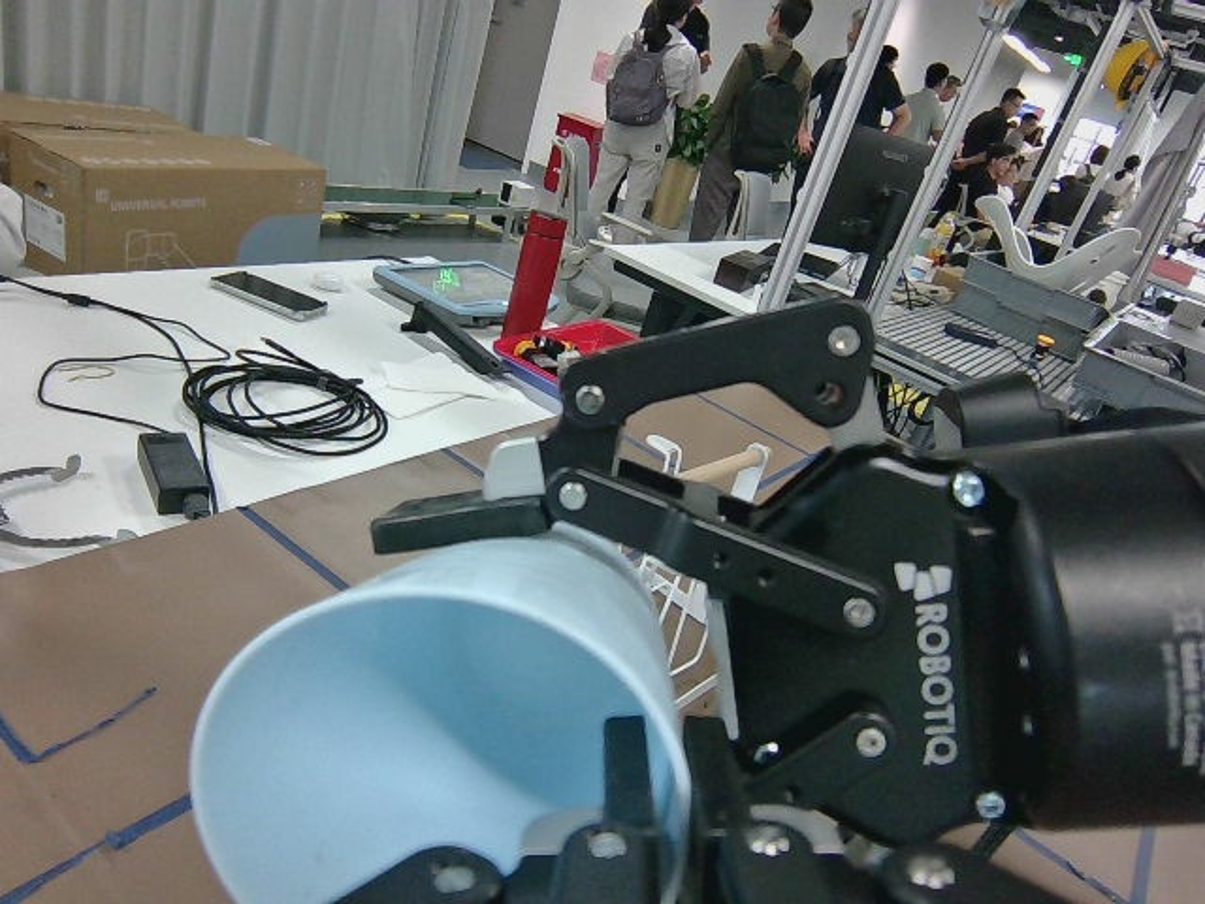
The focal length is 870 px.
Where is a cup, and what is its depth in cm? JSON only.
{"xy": [420, 710], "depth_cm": 19.0}
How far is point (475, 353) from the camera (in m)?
1.315
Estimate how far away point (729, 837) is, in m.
0.116
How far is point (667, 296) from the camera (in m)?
2.211
